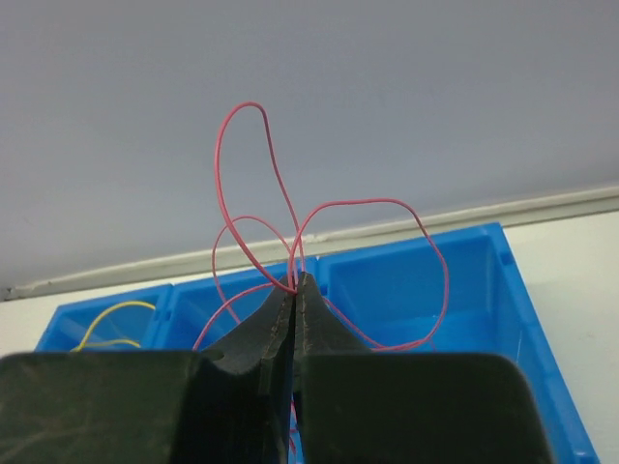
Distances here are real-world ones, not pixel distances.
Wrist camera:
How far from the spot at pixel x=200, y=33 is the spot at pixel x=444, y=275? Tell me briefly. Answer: Estimated: 0.303 m.
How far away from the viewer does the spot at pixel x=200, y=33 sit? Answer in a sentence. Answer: That's 0.333 m.
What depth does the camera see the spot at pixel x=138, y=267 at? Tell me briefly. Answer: Around 0.612 m.
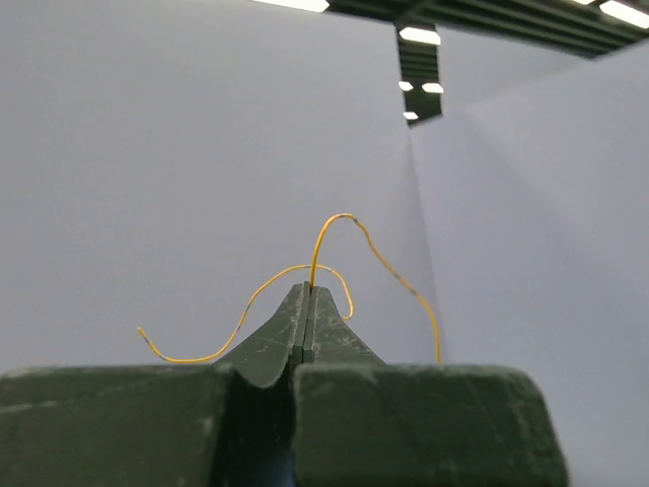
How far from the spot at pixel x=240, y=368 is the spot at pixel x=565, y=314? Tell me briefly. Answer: Estimated: 0.949 m.
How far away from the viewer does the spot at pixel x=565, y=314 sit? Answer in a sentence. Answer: That's 0.852 m.
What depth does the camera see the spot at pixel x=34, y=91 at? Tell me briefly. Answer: Around 0.639 m.
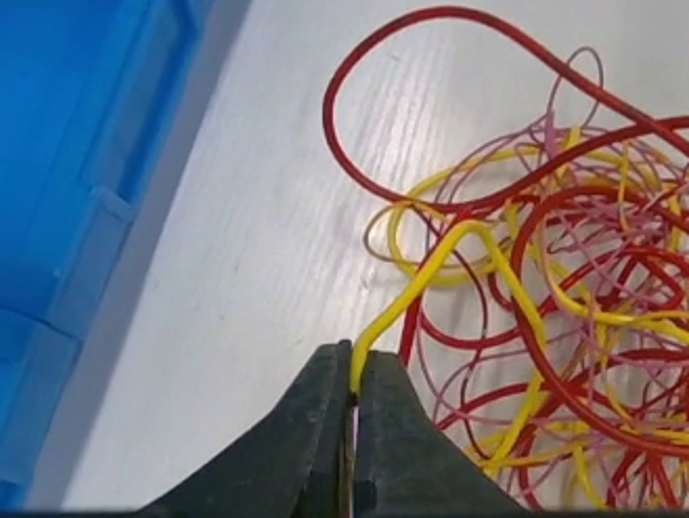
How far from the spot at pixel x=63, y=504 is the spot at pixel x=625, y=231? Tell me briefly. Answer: Estimated: 0.195 m.
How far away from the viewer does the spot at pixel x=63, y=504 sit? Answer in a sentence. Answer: That's 0.263 m.
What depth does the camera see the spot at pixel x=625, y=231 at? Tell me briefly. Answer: Around 0.246 m.
